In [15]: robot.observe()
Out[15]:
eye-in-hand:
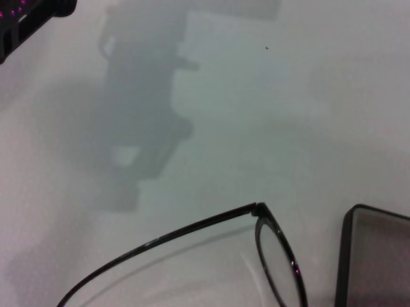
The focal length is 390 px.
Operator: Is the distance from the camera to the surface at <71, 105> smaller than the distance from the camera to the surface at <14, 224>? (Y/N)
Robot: N
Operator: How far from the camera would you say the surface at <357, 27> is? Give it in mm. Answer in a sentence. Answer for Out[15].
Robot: Measured from the camera, the surface at <357, 27> is 371 mm away.
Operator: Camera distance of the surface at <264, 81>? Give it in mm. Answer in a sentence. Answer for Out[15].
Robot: The surface at <264, 81> has a depth from the camera of 330 mm.
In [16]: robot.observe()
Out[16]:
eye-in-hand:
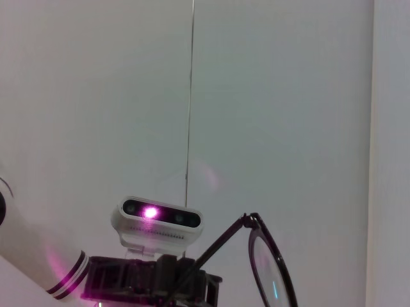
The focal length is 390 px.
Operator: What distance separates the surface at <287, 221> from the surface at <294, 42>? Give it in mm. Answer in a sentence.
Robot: The surface at <287, 221> and the surface at <294, 42> are 365 mm apart.
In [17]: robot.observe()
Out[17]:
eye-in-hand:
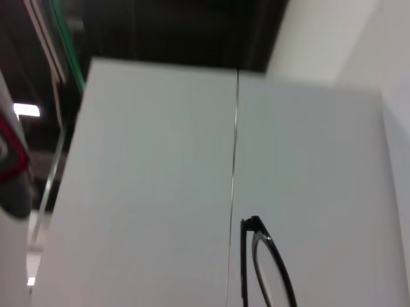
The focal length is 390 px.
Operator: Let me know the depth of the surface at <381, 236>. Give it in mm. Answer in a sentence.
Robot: The surface at <381, 236> is at a depth of 859 mm.
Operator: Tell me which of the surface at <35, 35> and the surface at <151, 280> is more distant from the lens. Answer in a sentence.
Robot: Checking the surface at <35, 35> against the surface at <151, 280>, the farther from the camera turns out to be the surface at <35, 35>.
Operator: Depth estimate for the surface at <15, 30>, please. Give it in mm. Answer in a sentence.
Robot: From the viewpoint of this photo, the surface at <15, 30> is 3688 mm away.
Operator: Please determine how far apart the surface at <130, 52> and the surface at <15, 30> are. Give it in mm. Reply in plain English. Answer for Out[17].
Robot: Straight-line distance, the surface at <130, 52> to the surface at <15, 30>: 1071 mm.
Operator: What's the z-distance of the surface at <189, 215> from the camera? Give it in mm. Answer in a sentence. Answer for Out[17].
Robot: The estimated depth of the surface at <189, 215> from the camera is 867 mm.
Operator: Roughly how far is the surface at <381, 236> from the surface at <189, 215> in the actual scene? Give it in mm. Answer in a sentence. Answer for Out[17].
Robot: Between the surface at <381, 236> and the surface at <189, 215>, the distance is 423 mm.
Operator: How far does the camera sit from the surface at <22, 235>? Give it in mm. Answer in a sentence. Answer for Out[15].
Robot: The surface at <22, 235> has a depth from the camera of 252 mm.
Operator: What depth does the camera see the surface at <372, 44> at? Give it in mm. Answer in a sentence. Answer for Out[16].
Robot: Along the camera's viewing axis, the surface at <372, 44> is 808 mm out.
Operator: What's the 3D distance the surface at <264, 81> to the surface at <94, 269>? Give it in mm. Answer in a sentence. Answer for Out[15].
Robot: The 3D distance between the surface at <264, 81> and the surface at <94, 269> comes to 198 mm.
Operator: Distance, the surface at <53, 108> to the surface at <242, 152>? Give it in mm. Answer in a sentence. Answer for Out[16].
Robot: The estimated distance from the surface at <242, 152> to the surface at <53, 108> is 374 mm.
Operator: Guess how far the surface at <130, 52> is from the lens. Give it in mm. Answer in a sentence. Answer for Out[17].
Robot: The surface at <130, 52> sits 3975 mm from the camera.
